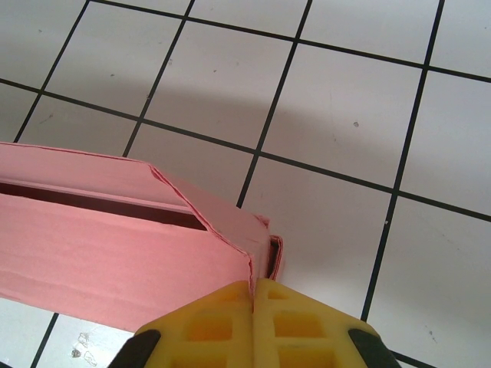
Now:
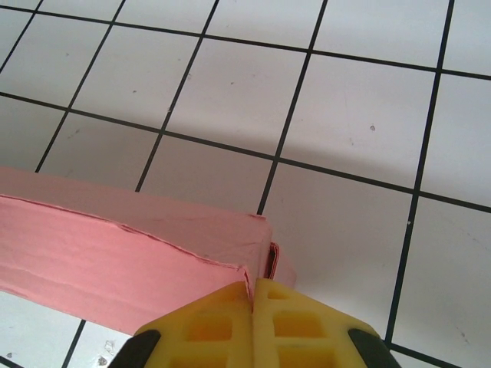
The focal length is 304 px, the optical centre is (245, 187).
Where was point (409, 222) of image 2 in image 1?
[386, 222]
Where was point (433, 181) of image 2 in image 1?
[412, 181]
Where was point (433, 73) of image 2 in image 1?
[420, 70]
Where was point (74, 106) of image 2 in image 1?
[47, 89]
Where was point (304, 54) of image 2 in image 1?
[290, 43]
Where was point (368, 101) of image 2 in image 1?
[353, 96]
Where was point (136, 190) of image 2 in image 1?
hidden
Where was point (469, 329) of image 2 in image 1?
[437, 327]
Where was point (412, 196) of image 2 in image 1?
[391, 196]
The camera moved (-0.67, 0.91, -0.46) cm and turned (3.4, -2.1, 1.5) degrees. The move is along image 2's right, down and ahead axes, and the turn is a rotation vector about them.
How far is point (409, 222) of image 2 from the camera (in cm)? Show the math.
Same point in image 1: (386, 222)
Lens distortion: small
With the camera's turn undone = (386, 222) rotated by (-3.4, 2.1, -1.5) degrees = (402, 237)
Disparity in y = 237 - 222 = 15 px
Pixels from centre = 237 - 187 = 50 px
Depth = (focal length * move down - pixels from centre * move ahead) / disparity = (304 * 0.91 - 50 * (-0.46)) / 15 = (276.64 - (-23)) / 15 = 299.64 / 15 = 20.0 cm
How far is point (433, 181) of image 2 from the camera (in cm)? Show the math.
Same point in image 1: (412, 181)
Lens distortion: small
With the camera's turn undone = (412, 181) rotated by (-3.4, 2.1, -1.5) degrees = (427, 194)
Disparity in y = 194 - 181 = 13 px
Pixels from centre = 194 - 187 = 7 px
Depth = (focal length * move down - pixels from centre * move ahead) / disparity = (304 * 0.91 - 7 * (-0.46)) / 13 = (276.64 - (-3.22)) / 13 = 279.86 / 13 = 21.5 cm
